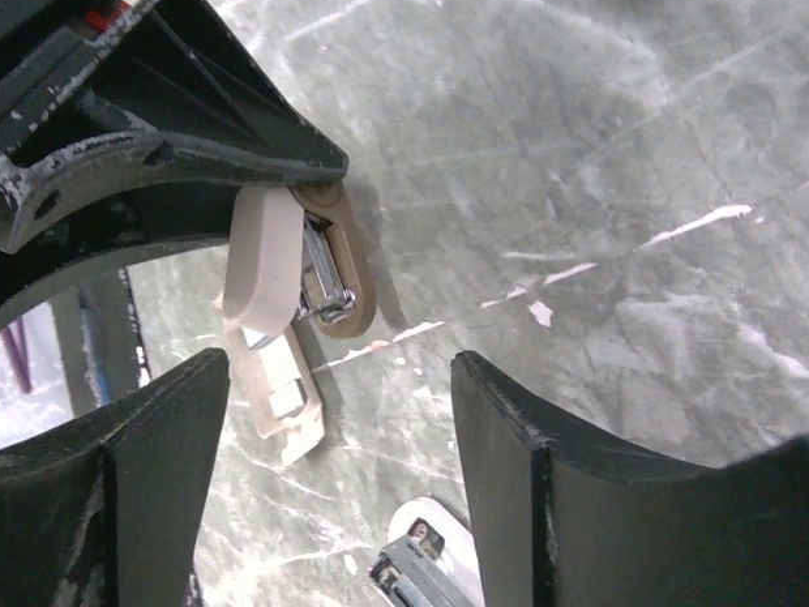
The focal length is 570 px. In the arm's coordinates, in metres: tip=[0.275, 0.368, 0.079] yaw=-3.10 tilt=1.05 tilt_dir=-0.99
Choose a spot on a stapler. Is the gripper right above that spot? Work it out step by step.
Stapler: pixel (264, 261)
Going straight down, the gripper lands at: (473, 340)
Error right in the image ≈ -0.036 m
Error up in the image ≈ 0.028 m
Image right, in the arm's axes = (cos(yaw), sin(yaw)) = (cos(-3.10), sin(-3.10)) = (-0.999, -0.042)
Image up, in the arm's axes = (-sin(yaw), cos(yaw)) = (0.042, -0.999)
Move = error right * image right + error up * image up = -0.036 * (-0.999, -0.042) + 0.028 * (0.042, -0.999) = (0.037, -0.026) m
New position = tip + move = (0.275, 0.368) + (0.037, -0.026) = (0.312, 0.342) m
Distance to move = sqrt(0.037^2 + (-0.026)^2) = 0.045 m
Lined up (within 0.02 m)? 0.045 >= 0.02, so no
